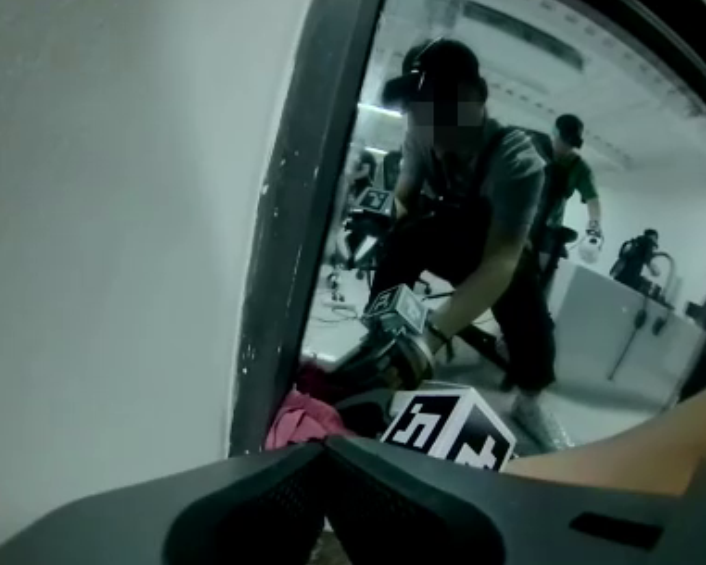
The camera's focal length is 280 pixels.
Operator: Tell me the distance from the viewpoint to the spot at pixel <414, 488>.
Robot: ~6 cm
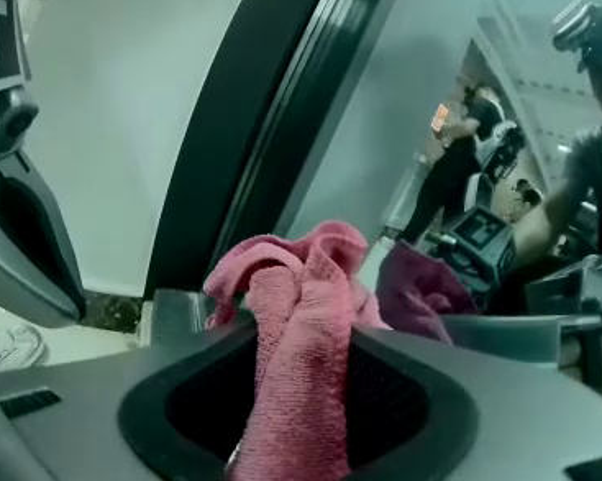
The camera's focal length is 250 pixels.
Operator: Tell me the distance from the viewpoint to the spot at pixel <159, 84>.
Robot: ~26 cm
